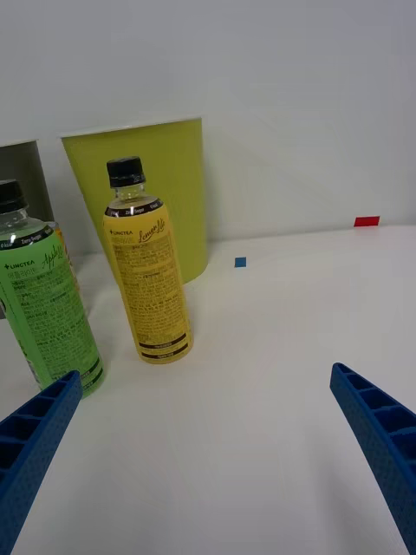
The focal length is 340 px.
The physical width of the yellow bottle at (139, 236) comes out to 6.0 centimetres.
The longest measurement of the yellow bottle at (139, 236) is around 20.6 centimetres.
